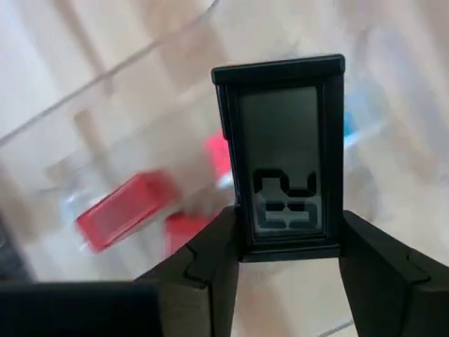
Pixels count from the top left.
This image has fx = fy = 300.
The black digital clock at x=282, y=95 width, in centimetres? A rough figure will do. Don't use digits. three centimetres
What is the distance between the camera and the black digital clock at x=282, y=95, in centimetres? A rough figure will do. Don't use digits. nine centimetres
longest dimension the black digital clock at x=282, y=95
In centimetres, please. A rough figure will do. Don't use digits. six centimetres
